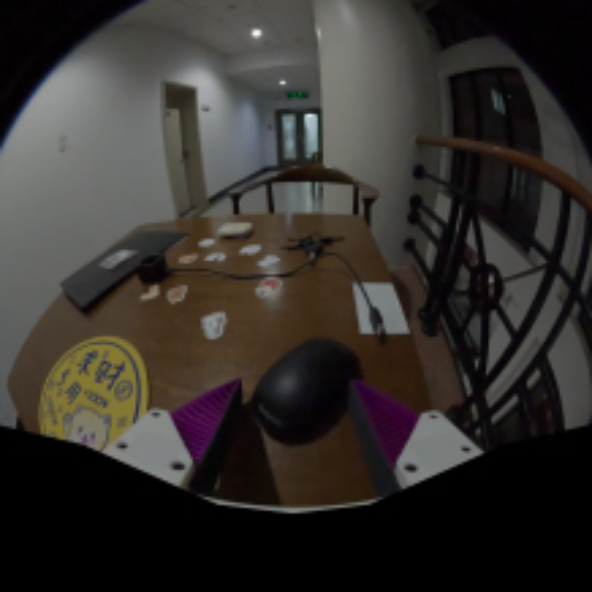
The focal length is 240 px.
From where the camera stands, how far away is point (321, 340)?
0.672 feet

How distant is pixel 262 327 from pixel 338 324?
0.087 m

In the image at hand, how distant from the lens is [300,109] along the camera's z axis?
15.675 ft

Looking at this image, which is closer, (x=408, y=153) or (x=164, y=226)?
(x=164, y=226)

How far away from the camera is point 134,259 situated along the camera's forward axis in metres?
0.419

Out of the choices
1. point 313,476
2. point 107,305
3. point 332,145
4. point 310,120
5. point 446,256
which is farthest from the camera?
point 310,120

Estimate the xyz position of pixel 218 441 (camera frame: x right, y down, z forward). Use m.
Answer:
(-0.037, 0.070, 0.094)

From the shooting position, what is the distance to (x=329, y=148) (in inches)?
53.07

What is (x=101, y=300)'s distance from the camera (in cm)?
32.3

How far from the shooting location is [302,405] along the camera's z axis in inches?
6.09

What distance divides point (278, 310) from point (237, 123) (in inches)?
200.53

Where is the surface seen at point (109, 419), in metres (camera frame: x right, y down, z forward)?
(-0.188, 0.124, 0.154)

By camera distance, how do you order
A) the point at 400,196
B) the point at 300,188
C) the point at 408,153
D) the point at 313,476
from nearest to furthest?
the point at 313,476 < the point at 408,153 < the point at 400,196 < the point at 300,188

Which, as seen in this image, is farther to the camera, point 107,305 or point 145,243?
point 145,243

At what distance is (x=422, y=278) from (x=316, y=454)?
4.989 ft

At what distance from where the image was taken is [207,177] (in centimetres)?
327.5

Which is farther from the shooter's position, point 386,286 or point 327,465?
point 386,286

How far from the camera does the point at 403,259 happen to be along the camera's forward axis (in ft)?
4.835

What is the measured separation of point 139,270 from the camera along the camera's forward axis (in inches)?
13.59

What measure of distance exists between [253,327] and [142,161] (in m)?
2.599

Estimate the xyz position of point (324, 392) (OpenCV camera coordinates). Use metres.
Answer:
(0.021, 0.070, 0.163)

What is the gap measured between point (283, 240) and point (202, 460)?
1.398 feet

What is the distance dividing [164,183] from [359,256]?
2.794m
